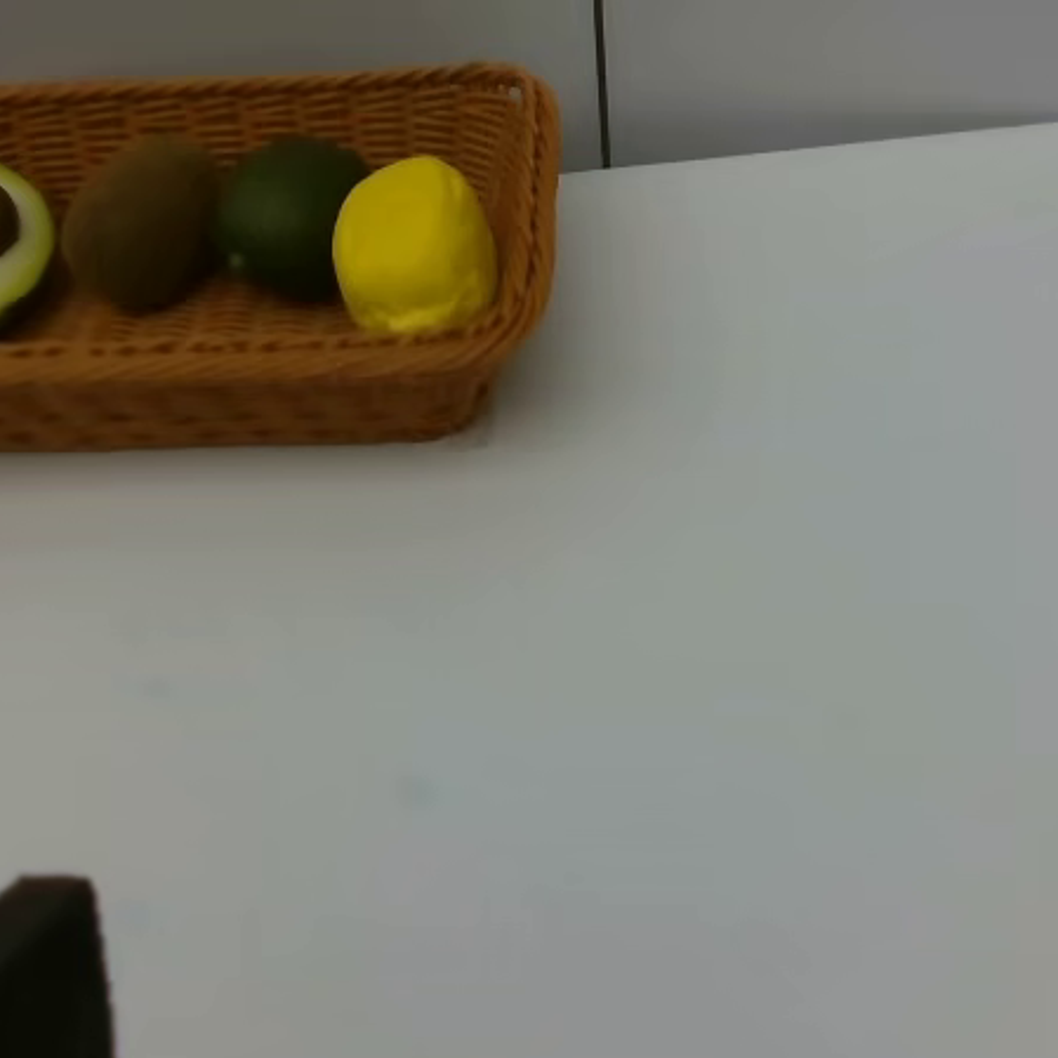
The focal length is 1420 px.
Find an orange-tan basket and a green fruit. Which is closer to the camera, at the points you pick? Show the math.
Orange-tan basket: pixel (236, 366), depth ≈ 47.3 cm
Green fruit: pixel (283, 199), depth ≈ 54.3 cm
Depths: 47.3 < 54.3
Answer: orange-tan basket
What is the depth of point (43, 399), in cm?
50.2
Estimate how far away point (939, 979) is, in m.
0.38
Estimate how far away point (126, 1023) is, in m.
0.39
